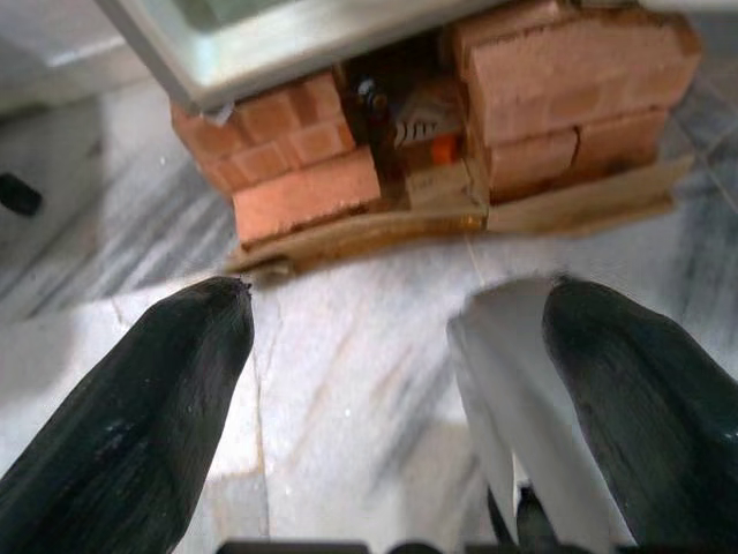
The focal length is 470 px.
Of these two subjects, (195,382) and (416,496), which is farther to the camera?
(416,496)

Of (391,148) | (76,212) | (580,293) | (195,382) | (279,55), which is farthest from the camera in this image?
(76,212)

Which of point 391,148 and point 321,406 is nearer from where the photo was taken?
point 321,406

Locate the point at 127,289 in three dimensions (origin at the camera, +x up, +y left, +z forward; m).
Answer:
(-0.021, 0.368, 0.710)

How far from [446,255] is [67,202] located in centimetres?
68.1

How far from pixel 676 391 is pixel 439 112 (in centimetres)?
67.7

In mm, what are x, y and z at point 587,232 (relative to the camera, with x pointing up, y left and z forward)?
(52, -262, 573)

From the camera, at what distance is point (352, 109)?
61.9 cm

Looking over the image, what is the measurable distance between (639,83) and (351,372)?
0.43 m

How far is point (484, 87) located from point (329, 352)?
348mm

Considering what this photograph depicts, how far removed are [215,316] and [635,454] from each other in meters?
0.07

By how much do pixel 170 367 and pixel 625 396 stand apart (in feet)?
0.22

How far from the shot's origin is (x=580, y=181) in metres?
0.56

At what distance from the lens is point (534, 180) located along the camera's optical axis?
54.7 cm

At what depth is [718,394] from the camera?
0.06 m

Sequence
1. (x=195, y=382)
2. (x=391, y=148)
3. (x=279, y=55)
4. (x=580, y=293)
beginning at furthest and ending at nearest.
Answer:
(x=391, y=148) > (x=279, y=55) > (x=580, y=293) > (x=195, y=382)

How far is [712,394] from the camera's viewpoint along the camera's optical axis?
0.198ft

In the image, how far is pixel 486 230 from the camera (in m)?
0.58

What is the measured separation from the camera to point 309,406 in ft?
1.85

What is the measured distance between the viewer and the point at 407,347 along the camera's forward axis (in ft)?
1.85

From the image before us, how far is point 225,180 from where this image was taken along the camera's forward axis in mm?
626

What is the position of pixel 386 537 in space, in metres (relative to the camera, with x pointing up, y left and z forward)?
(-0.270, -0.016, 0.485)

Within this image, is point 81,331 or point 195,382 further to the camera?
point 81,331
